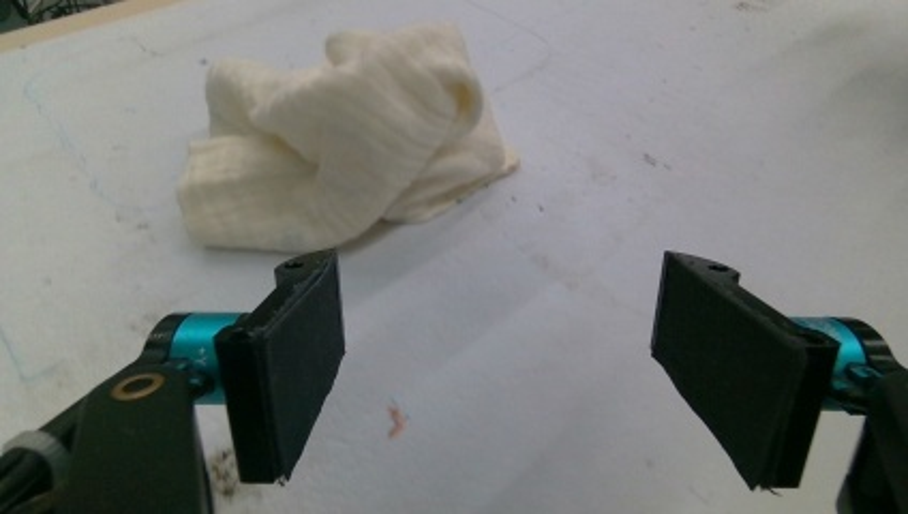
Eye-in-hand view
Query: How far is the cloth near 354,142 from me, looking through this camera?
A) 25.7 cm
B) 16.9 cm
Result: B
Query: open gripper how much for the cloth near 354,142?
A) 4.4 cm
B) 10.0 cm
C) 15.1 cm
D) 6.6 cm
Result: D
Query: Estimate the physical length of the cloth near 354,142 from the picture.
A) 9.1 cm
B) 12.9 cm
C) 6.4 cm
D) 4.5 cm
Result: B
